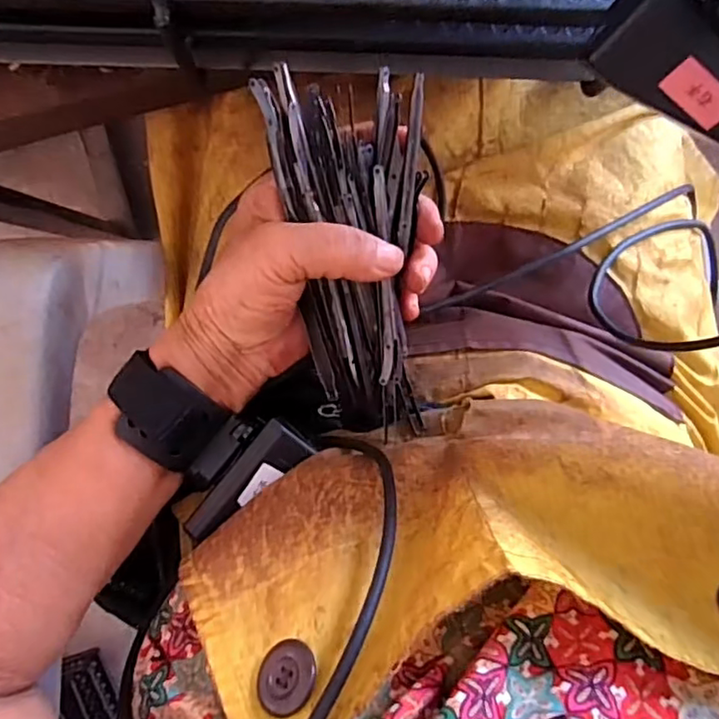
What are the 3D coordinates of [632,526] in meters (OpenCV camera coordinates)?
(0.108, 0.066, 0.239)

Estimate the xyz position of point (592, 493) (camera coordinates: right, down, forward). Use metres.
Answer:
(0.095, 0.055, 0.246)

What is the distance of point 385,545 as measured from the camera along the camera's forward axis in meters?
0.225

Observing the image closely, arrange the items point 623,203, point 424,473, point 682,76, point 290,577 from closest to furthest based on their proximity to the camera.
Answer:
point 682,76, point 290,577, point 424,473, point 623,203

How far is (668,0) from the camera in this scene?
0.182 metres

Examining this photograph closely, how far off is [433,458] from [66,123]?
30.8 cm

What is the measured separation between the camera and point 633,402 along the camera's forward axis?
1.102 feet

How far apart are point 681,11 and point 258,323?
181 millimetres

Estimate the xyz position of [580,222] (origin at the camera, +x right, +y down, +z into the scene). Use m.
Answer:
(0.135, -0.084, 0.370)

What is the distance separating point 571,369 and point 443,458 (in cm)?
10.2

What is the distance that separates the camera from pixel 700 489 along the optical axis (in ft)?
0.841

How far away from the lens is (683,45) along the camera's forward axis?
18.8 cm

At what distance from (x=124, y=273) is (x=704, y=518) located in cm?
32.6

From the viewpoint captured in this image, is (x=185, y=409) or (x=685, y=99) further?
(x=185, y=409)

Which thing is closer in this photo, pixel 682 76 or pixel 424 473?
pixel 682 76

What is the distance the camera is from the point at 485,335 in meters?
0.334

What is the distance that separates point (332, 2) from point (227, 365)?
0.159m

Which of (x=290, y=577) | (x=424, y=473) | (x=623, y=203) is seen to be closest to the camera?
(x=290, y=577)

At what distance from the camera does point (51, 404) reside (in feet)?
0.961

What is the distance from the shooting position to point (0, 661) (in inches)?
9.16

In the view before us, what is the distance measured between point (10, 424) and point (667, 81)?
0.301m

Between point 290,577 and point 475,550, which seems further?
point 290,577

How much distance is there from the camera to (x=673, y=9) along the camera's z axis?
18.3 centimetres
